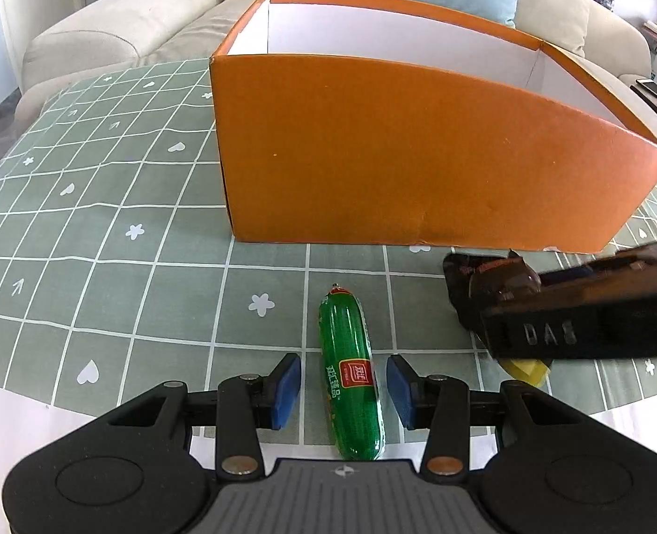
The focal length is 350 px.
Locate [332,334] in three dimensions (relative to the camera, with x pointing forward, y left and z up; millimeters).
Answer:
(150, -2, -29)

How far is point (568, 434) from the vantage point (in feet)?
0.189

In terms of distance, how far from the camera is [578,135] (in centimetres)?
14.3

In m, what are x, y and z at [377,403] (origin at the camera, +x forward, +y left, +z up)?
(0.137, -0.020, -0.057)

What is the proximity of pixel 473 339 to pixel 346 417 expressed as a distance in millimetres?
94

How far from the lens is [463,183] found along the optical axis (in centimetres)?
17.5

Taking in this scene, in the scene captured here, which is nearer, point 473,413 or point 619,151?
point 473,413

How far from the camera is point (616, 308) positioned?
2.96 inches

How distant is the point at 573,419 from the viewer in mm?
66

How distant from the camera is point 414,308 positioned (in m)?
0.193

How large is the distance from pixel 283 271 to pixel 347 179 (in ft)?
0.213

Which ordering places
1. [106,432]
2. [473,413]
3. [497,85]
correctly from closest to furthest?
[106,432] < [473,413] < [497,85]

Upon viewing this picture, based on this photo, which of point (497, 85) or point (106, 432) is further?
point (497, 85)

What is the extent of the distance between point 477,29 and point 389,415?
35.6 cm

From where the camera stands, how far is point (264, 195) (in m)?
0.180

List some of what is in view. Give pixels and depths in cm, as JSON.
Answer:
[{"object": "green checked tablecloth", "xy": [85, 202], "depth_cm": 22.5}, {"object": "green sausage", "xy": [349, 380], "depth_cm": 13.8}, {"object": "beige sofa", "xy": [122, 20], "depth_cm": 44.8}, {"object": "orange box", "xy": [412, 156], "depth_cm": 16.1}]

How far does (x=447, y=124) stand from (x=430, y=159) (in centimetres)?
2.2

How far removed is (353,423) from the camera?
12.9cm
